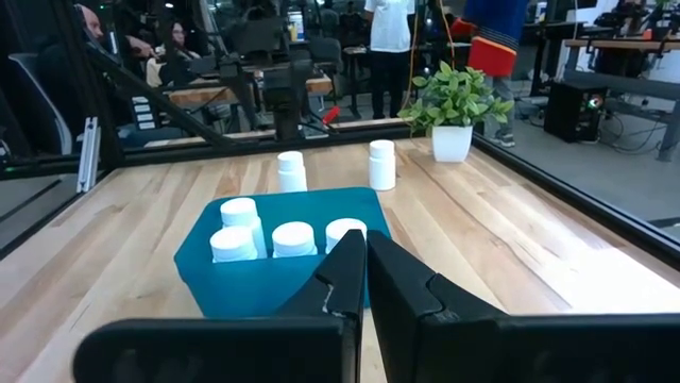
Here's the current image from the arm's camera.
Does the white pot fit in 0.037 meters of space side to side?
No.
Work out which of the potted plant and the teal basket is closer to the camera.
The teal basket.
